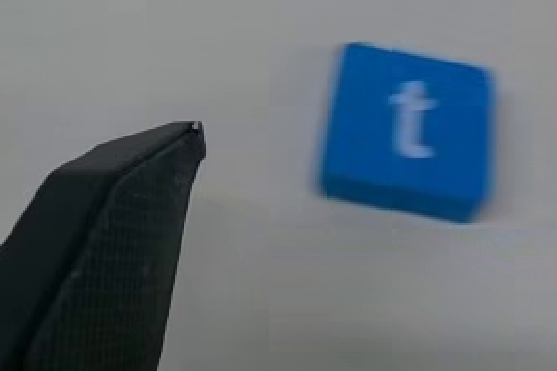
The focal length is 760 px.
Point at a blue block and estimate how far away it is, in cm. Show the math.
Pixel: (411, 131)
Edges: (330, 118), (491, 148)
Apparent span = √((491 - 330)² + (148 - 118)²) = 164 px
Physical span ≈ 3.0 cm
Distance from the camera = focal length × physical span / apparent span = 760 × 3.0 / 164 = 13.9 cm
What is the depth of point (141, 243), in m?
0.08
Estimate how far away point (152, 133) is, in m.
0.10
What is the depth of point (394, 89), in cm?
14.5
